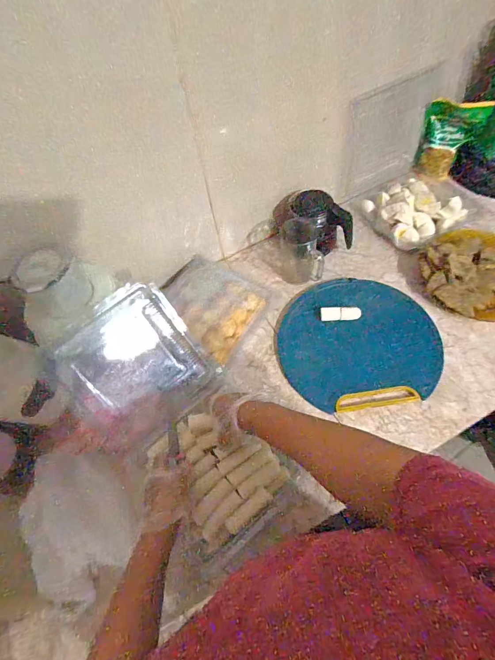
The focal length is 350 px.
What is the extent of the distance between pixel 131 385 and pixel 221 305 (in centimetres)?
23.2

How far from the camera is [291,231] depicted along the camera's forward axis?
80.9cm

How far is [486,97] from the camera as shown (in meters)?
0.848

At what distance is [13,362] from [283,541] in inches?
20.72

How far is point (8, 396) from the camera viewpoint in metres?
0.600

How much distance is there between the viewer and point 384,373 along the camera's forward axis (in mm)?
675

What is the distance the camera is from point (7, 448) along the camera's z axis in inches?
23.09

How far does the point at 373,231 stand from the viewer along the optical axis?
0.888 meters

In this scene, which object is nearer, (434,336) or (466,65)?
(434,336)

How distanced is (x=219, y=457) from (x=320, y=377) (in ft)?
0.814

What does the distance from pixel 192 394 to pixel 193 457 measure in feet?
0.370

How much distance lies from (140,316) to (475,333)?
650mm

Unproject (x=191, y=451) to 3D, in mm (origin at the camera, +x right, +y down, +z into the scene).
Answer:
(-92, 199, 580)

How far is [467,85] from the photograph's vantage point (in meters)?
0.862

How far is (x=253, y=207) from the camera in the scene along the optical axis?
0.842 m

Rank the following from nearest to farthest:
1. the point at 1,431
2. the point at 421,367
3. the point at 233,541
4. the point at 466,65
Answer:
the point at 233,541 < the point at 1,431 < the point at 421,367 < the point at 466,65

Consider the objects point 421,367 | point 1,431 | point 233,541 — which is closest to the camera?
point 233,541

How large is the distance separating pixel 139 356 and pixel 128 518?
0.267 m

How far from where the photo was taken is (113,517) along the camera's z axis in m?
0.582

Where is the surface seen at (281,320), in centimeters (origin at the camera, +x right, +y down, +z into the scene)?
(7.2, -2.1, 75.7)

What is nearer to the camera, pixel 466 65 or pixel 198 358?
pixel 198 358

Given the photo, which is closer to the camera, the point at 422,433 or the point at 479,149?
the point at 422,433

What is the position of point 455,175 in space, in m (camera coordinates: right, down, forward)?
(0.560, -0.416, 0.952)
